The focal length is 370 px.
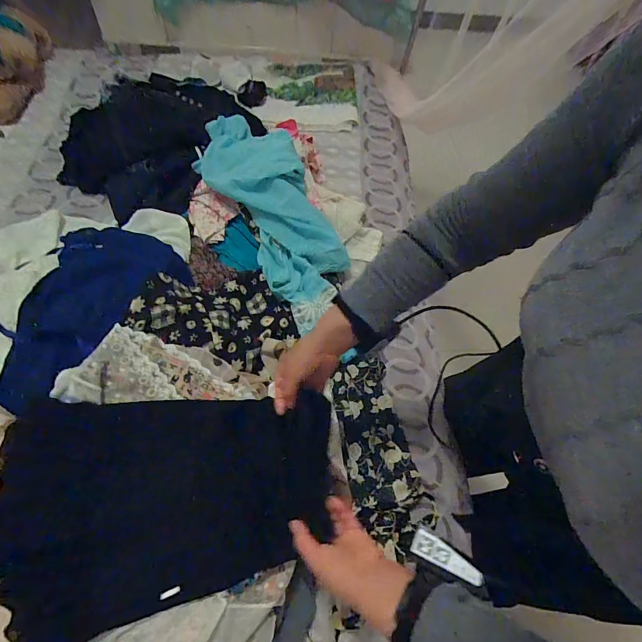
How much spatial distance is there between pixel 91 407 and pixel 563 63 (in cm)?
89.7

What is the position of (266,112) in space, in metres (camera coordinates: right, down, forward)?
(-0.174, -0.667, 1.195)

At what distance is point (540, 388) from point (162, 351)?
0.53 meters

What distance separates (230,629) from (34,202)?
1074mm

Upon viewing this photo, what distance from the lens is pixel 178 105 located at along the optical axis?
3.091 feet

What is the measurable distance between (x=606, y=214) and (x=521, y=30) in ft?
1.62

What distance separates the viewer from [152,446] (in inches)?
21.73

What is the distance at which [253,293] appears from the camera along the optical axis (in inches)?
31.27

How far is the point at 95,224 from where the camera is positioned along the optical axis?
0.93 m

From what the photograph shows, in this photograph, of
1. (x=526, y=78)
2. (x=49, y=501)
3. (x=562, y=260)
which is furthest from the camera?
(x=526, y=78)

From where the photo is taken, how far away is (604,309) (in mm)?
213

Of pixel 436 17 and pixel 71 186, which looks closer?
pixel 71 186

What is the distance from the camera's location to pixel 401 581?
349 mm

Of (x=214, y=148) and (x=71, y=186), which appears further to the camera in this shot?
(x=71, y=186)

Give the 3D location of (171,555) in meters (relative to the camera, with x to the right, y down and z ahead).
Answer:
(-0.201, 0.316, 0.502)

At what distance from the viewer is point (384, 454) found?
2.283 ft

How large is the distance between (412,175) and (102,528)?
3.482 feet

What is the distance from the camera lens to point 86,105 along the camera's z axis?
1.22 meters

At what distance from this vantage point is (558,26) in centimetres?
53.4

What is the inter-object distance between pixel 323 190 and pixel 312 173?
0.235ft

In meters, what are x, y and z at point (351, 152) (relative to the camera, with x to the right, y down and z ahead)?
(0.091, -0.501, 1.108)

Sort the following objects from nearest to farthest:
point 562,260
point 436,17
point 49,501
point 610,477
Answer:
point 610,477, point 562,260, point 49,501, point 436,17

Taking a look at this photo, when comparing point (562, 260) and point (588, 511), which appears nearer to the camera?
point (588, 511)
